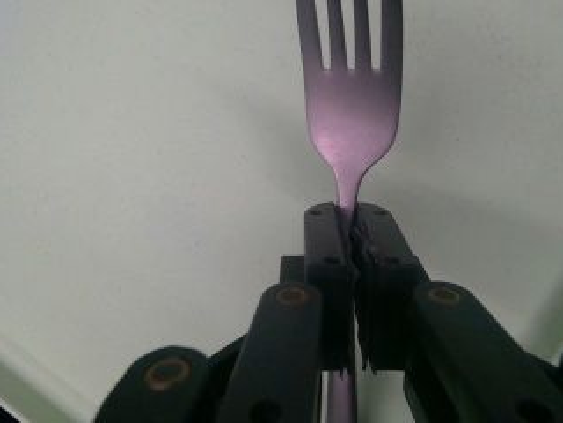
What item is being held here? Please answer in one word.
Fork
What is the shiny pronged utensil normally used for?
It is used for picking up food and bringing it to the mouth.
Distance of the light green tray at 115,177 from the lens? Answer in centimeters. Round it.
17 cm
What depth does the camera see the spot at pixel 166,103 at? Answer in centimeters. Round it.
16 cm
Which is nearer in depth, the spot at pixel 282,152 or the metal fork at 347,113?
the metal fork at 347,113
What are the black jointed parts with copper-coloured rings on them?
The gripper's fingers
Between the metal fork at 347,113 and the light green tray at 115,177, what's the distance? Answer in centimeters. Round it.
12 cm
